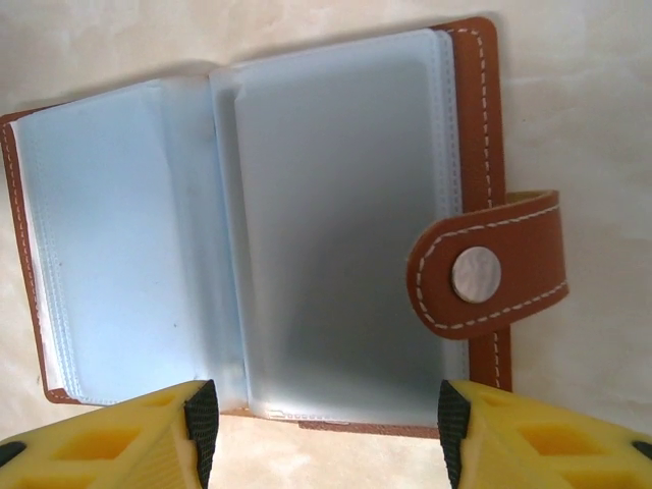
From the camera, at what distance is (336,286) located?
0.339ft

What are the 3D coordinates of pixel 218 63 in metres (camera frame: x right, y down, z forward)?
(-0.031, -0.054, 0.116)

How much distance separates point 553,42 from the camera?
3.56 inches

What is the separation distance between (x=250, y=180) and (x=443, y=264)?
0.182 ft

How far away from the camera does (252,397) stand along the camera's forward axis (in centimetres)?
11.5

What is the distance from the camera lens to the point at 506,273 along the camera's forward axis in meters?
0.083

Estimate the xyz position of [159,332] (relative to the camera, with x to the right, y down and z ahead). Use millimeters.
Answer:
(-50, 25, 120)

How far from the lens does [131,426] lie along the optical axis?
70 millimetres

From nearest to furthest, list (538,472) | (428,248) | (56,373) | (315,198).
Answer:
1. (538,472)
2. (428,248)
3. (315,198)
4. (56,373)

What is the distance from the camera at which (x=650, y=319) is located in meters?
0.091

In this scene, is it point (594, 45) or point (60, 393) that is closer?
point (594, 45)

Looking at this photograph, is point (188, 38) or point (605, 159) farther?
point (188, 38)

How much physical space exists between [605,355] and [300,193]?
0.084 meters

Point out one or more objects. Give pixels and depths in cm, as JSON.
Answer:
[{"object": "card holder", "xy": [307, 204], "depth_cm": 10.3}]

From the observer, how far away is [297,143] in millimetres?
101

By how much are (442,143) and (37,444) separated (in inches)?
3.78

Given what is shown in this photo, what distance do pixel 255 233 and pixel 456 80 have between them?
0.203 ft

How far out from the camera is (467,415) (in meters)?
0.077
